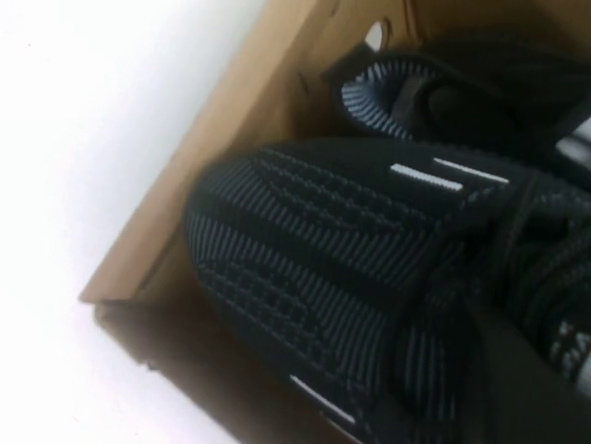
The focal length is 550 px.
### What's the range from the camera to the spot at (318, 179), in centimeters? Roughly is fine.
16 cm

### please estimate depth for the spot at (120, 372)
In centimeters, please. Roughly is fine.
34 cm

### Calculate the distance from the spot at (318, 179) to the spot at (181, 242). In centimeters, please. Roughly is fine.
8 cm

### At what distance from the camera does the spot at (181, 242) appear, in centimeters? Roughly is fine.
22 cm

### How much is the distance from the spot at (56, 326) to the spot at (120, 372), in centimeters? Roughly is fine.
6 cm

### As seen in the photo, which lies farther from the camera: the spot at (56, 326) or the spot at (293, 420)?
The spot at (56, 326)

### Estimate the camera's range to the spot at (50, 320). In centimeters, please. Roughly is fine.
37 cm

